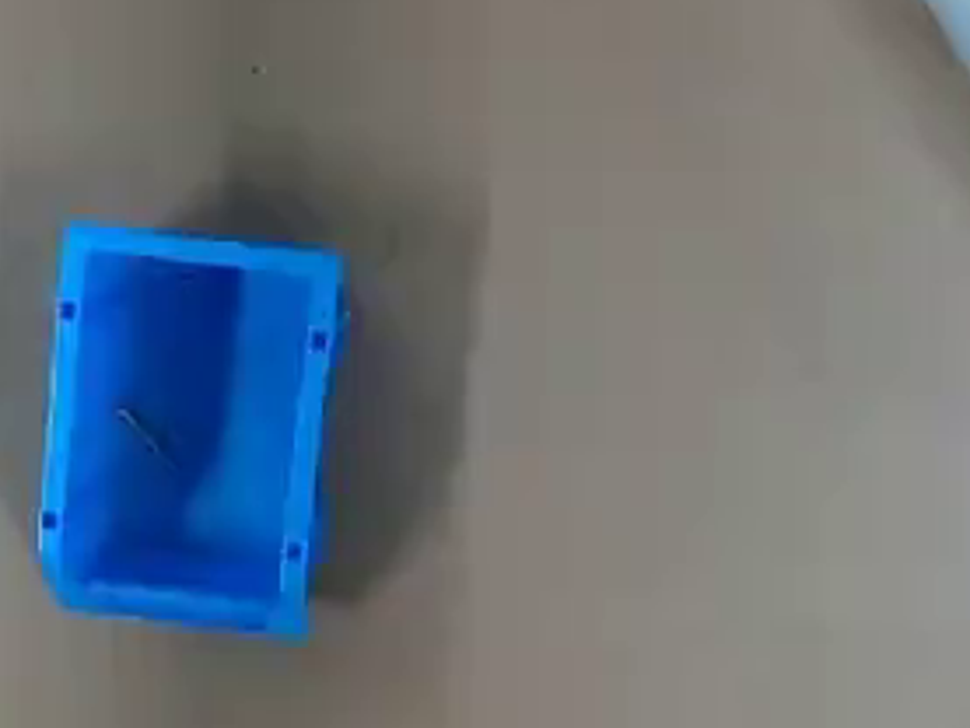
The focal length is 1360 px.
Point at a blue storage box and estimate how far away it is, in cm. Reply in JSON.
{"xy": [194, 348], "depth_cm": 62.3}
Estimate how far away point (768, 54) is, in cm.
58.8
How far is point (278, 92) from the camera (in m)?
0.605
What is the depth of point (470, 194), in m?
0.605
